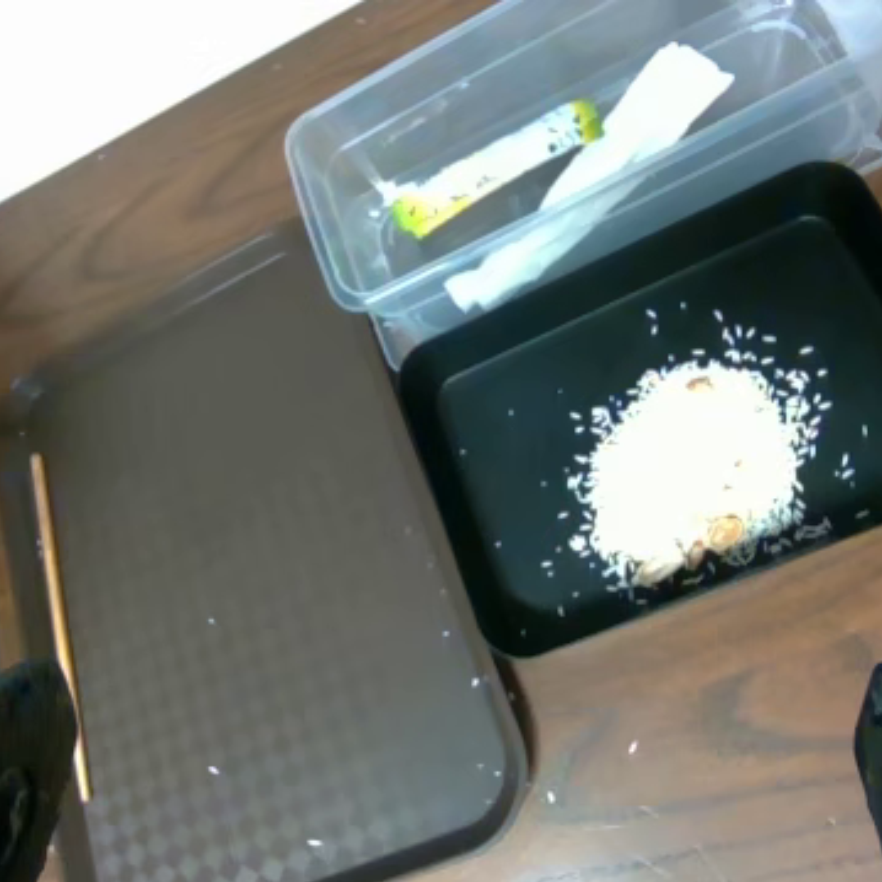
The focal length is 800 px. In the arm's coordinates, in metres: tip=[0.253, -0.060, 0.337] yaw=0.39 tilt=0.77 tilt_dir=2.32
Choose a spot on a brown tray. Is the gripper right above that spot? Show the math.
Brown tray: pixel (305, 753)
Spot straight below the gripper: (673, 686)
Error right in the picture ~ -0.209 m
Error up in the picture ~ -0.040 m
Picture right, in the arm's axes = (cos(yaw), sin(yaw)) = (cos(0.39), sin(0.39)) = (0.925, 0.380)
Picture up, in the arm's axes = (-sin(yaw), cos(yaw)) = (-0.380, 0.925)
Move = error right * picture right + error up * picture up = -0.209 * (0.925, 0.380) + (-0.040) * (-0.380, 0.925) = (-0.178, -0.116) m
New position = tip + move = (0.253, -0.060) + (-0.178, -0.116) = (0.075, -0.176) m
Distance to move = sqrt((-0.178)**2 + (-0.116)**2) = 0.212 m
Lined up (within 0.02 m)? 0.212 >= 0.02, so no
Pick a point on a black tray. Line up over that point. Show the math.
Black tray: pixel (787, 259)
Spot straight below the gripper: (673, 686)
Error right in the picture ~ 0.079 m
Error up in the picture ~ 0.229 m
Picture right, in the arm's axes = (cos(yaw), sin(yaw)) = (cos(0.39), sin(0.39)) = (0.925, 0.380)
Picture up, in the arm's axes = (-sin(yaw), cos(yaw)) = (-0.380, 0.925)
Move = error right * picture right + error up * picture up = 0.079 * (0.925, 0.380) + 0.229 * (-0.380, 0.925) = (-0.014, 0.242) m
New position = tip + move = (0.253, -0.060) + (-0.014, 0.242) = (0.239, 0.182) m
Distance to move = sqrt((-0.014)**2 + 0.242**2) = 0.242 m
Lined up already (within 0.02 m)? 0.242 >= 0.02, so no
